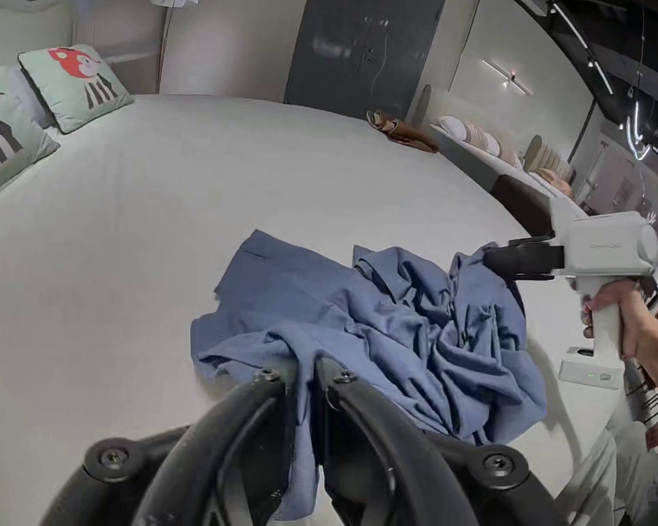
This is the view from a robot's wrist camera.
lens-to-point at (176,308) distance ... 21 centimeters.
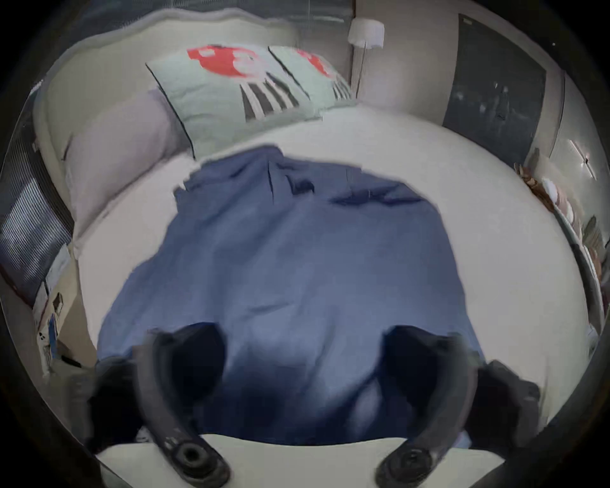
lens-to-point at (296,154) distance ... 29 centimeters.
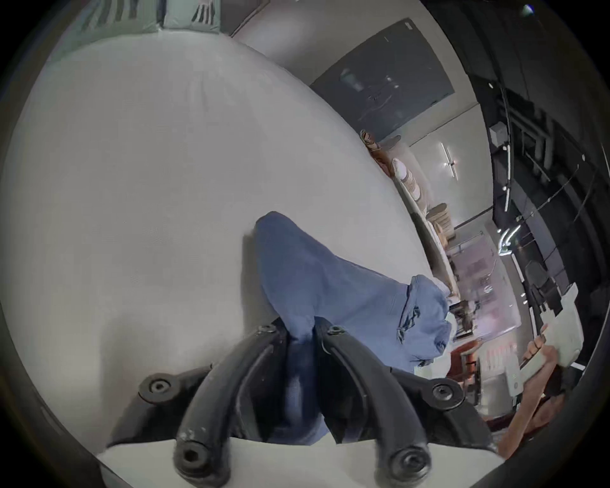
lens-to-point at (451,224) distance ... 414 centimeters.
